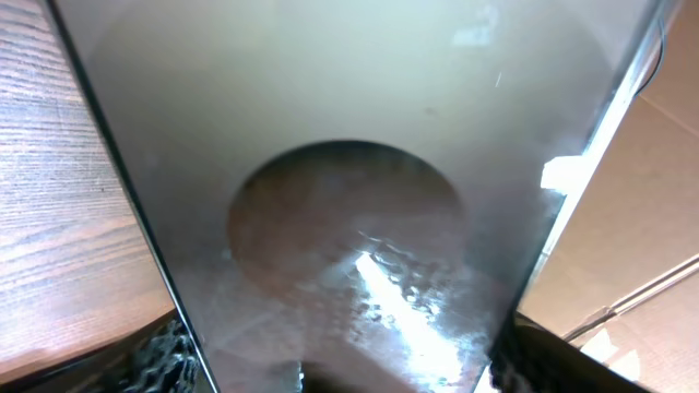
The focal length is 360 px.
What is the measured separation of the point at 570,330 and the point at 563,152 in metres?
1.072

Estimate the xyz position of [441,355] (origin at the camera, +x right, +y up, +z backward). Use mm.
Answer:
(27, -48, -106)

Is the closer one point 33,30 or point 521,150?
point 521,150

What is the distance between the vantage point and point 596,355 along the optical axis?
905 mm

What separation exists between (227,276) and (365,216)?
39 mm

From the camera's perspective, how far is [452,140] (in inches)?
3.05

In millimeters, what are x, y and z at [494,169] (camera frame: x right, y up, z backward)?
(33, 6, -81)

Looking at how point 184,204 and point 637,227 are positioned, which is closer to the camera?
point 184,204

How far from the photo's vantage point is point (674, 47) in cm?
74.9

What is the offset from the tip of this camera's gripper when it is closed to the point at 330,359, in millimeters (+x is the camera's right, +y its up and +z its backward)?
(-5, -16, -13)

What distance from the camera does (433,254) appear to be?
9.2 centimetres

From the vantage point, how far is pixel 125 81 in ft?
0.241

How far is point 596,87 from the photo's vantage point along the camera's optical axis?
7.3 centimetres

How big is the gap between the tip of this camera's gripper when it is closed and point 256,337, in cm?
2.8

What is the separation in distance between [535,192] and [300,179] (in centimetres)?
5.6

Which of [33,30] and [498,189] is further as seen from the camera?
[33,30]

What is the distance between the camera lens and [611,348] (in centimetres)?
88.3

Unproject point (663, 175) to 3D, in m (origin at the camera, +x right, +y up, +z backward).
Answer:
(0.699, 0.049, -0.783)

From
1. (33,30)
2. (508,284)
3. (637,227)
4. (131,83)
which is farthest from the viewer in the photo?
(637,227)

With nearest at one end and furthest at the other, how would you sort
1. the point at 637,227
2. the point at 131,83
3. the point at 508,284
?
the point at 131,83 < the point at 508,284 < the point at 637,227

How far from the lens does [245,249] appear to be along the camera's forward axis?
0.090m

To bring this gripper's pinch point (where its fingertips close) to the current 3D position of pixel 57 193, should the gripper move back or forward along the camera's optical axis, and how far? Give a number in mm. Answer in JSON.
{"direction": "forward", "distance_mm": 104}

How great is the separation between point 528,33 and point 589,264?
1.018 metres

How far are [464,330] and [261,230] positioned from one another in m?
0.064

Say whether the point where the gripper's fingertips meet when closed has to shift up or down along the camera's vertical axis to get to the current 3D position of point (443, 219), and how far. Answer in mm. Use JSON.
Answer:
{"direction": "up", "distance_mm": 28}

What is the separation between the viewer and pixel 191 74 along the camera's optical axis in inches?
2.81

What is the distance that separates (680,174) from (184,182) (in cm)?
102.4
